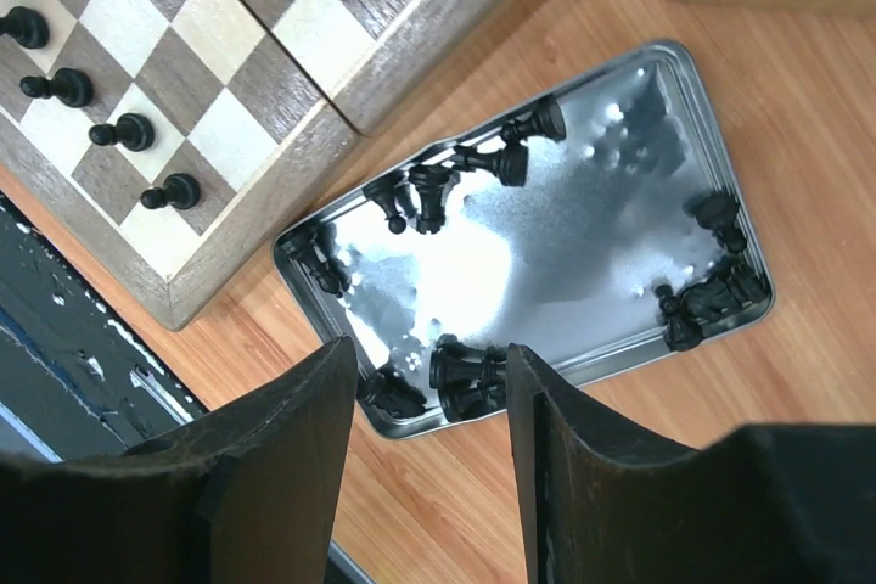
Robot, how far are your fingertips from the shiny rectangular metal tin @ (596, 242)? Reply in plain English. About 108 mm straight-line.
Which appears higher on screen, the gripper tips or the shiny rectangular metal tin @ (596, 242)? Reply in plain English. In the camera image, the shiny rectangular metal tin @ (596, 242) appears higher than the gripper tips.
